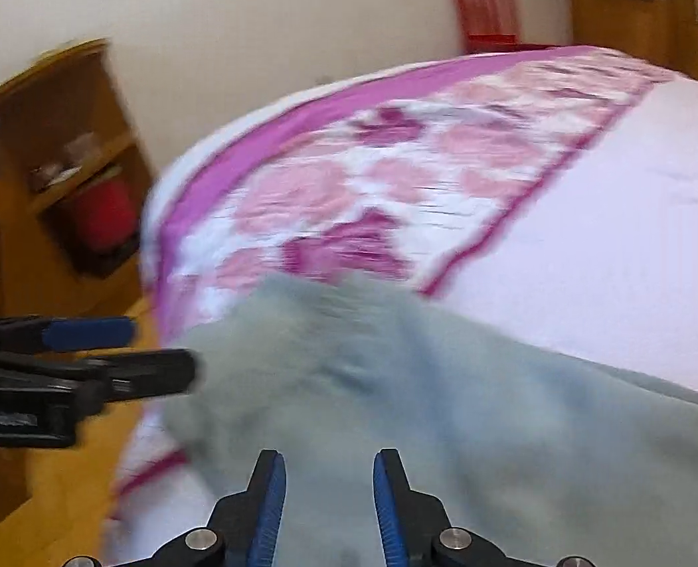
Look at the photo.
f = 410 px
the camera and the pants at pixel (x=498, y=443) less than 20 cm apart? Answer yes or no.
Yes.

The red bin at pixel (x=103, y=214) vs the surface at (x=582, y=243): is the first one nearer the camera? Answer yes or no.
No.

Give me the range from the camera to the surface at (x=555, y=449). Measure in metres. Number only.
0.160

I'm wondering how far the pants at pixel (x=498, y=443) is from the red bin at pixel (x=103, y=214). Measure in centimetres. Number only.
130.2

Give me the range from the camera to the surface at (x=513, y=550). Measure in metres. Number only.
0.128

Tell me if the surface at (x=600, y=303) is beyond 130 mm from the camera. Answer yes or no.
Yes.

